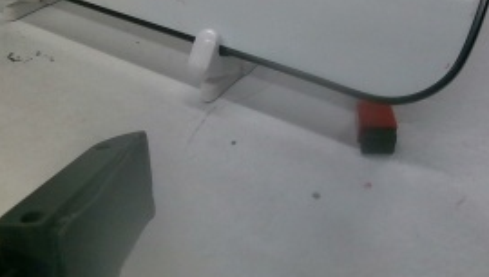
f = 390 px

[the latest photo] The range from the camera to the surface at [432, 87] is 6 inches.
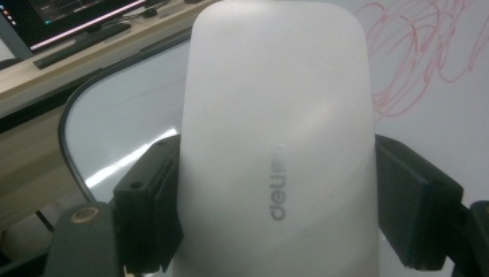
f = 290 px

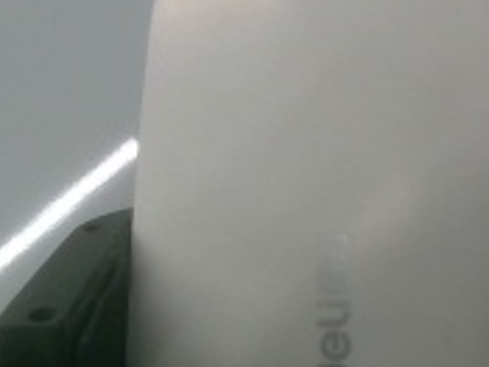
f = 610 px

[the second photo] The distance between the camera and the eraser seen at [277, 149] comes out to 3 inches.
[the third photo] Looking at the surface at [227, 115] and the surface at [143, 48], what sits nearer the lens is the surface at [227, 115].
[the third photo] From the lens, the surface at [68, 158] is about 6 inches away.
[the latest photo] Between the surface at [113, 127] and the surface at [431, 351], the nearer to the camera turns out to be the surface at [431, 351].
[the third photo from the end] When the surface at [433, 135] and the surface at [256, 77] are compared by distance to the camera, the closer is the surface at [433, 135].
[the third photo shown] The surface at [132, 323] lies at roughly 4 inches from the camera.
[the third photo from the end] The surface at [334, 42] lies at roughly 6 inches from the camera.
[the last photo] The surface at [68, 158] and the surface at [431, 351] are 4 inches apart.
